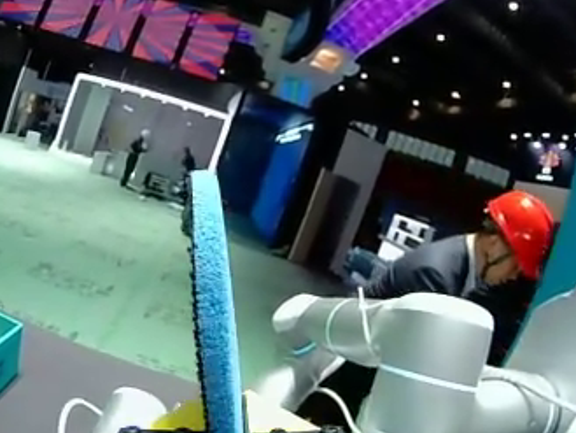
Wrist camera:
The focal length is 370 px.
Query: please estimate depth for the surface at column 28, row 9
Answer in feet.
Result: 16.7 feet
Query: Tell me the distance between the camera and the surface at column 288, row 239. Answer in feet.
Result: 21.7 feet
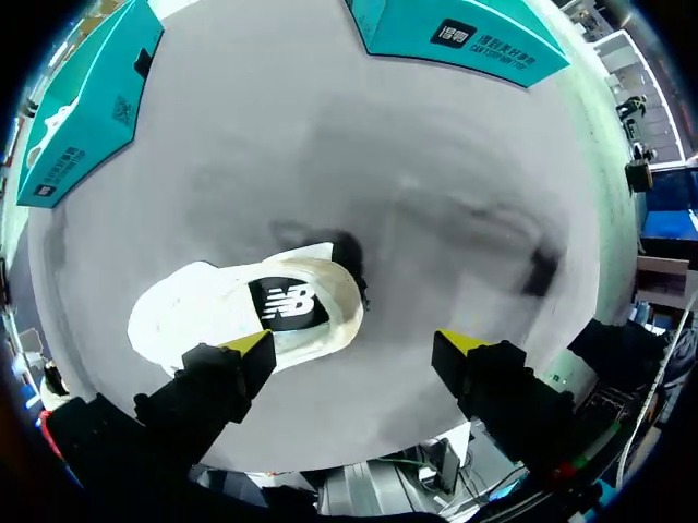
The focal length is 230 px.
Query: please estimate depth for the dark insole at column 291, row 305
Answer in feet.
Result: 0.7 feet
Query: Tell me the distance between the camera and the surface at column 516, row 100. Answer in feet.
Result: 0.9 feet
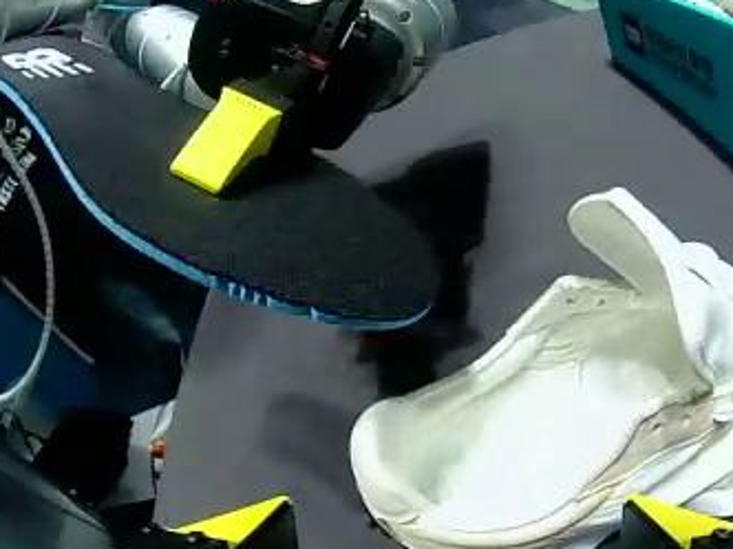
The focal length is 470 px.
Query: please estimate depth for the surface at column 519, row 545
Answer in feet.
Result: 0.5 feet
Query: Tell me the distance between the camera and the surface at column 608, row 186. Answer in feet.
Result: 1.2 feet
